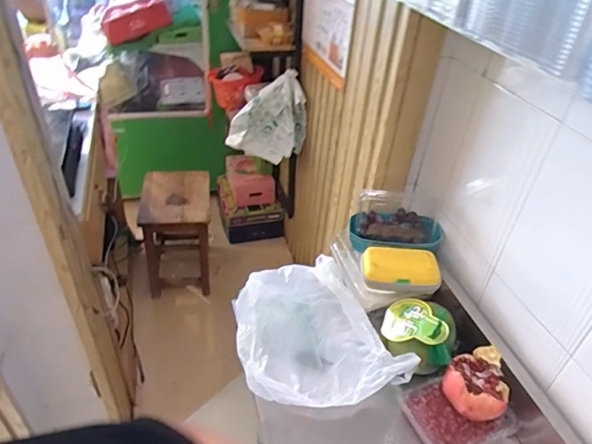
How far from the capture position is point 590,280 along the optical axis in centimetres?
65.9

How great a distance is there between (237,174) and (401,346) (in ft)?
5.628

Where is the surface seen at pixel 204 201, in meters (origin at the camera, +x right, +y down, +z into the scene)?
(-0.374, -0.082, 1.840)

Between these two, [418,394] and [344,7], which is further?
[344,7]

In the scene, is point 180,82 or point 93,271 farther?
point 180,82

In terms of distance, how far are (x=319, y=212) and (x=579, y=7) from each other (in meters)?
1.627

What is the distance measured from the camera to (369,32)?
0.964 m

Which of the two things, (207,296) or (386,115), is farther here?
(207,296)

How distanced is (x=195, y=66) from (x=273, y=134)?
768 millimetres

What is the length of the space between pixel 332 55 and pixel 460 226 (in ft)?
2.597

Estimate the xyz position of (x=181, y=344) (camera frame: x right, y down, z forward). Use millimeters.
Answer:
(-497, 535, 1946)

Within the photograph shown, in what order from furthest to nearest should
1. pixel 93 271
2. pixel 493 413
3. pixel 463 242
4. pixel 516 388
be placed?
pixel 93 271, pixel 463 242, pixel 516 388, pixel 493 413

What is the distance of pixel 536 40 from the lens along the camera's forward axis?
419 millimetres

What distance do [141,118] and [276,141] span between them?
2.480 feet

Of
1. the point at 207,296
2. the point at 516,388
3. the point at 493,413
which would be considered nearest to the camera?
the point at 493,413

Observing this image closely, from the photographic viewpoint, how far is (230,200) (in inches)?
93.19

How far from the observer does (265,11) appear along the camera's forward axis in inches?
69.55

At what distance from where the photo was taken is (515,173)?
2.583ft

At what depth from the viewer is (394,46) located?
2.877ft

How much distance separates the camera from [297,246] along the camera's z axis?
2236 mm

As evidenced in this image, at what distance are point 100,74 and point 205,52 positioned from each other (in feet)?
1.700

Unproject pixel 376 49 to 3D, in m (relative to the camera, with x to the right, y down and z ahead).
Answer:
(0.167, -0.360, 0.941)

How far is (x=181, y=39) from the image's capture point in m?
2.104
